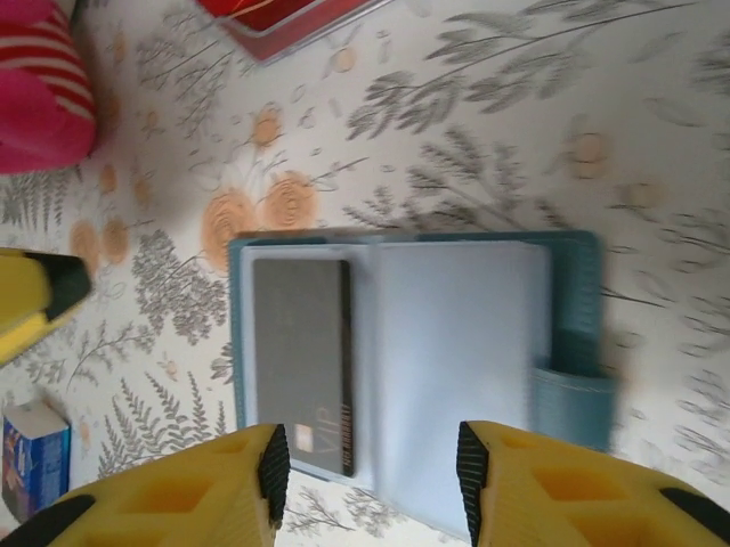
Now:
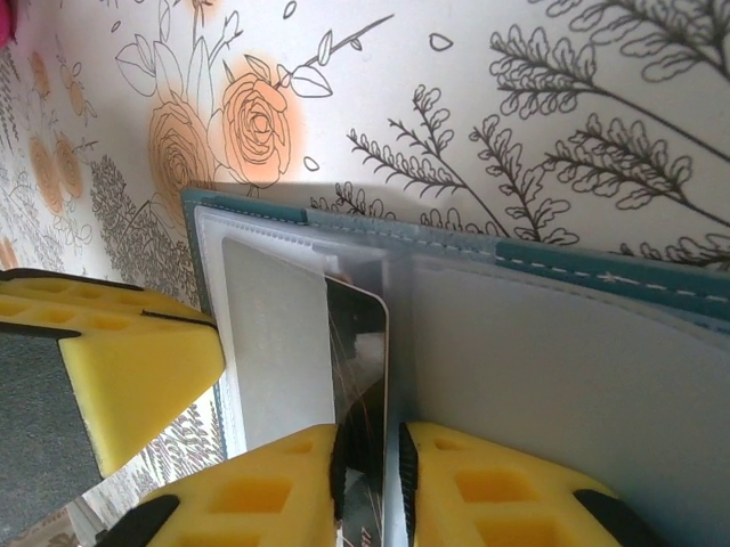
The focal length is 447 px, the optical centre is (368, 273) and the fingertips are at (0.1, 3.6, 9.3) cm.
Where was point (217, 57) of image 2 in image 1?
[268, 171]
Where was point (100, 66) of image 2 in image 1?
[173, 173]
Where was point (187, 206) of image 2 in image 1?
[232, 251]
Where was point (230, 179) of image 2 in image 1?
[271, 230]
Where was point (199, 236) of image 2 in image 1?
[240, 266]
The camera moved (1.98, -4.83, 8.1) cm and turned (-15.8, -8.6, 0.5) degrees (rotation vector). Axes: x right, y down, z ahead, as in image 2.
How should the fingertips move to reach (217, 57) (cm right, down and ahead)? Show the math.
In image 1: (268, 171)
Lens distortion: small
With the camera's turn undone = (268, 171) rotated by (15.8, 8.6, -0.5) degrees = (329, 34)
Shift in x = 329 - 217 = 112 px
Pixels from centre = 329 - 368 = -39 px
Depth = (focal length × move right - pixels from centre × move ahead) / shift = (447 × 1.98 - (-39) × 8.1) / 112 = (885.06 - (-315.9)) / 112 = 1200.96 / 112 = 10.7 cm
Right of the camera = (x - centre x) × depth / focal length = (217 - 368) × 10.7 / 447 = -3.6 cm
Down from the camera = (y - centre y) × depth / focal length = (57 - 273) × 10.7 / 447 = -5.2 cm
From the fingertips = (right, down, depth) - fingertips = (-3.6, -5.2, 10.7) - (0.1, 3.6, 9.3) = (-3.7, -8.8, 1.4) cm
Between the fingers? no
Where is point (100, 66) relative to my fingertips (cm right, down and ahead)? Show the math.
In image 1: (173, 173)
Lens distortion: small
With the camera's turn undone = (173, 173) rotated by (15.8, 8.6, -0.5) degrees = (232, 43)
Shift in x = 232 - 100 = 132 px
Pixels from centre = 232 - 368 = -136 px
Depth = (focal length × move right - pixels from centre × move ahead) / shift = (447 × 1.98 - (-136) × 8.1) / 132 = (885.06 - (-1101.6)) / 132 = 1986.66 / 132 = 15.1 cm
Right of the camera = (x - centre x) × depth / focal length = (100 - 368) × 15.1 / 447 = -9.1 cm
Down from the camera = (y - centre y) × depth / focal length = (66 - 273) × 15.1 / 447 = -7.0 cm
From the fingertips = (right, down, depth) - fingertips = (-9.1, -7.0, 15.1) - (0.1, 3.6, 9.3) = (-9.2, -10.6, 5.8) cm
Between the fingers? no
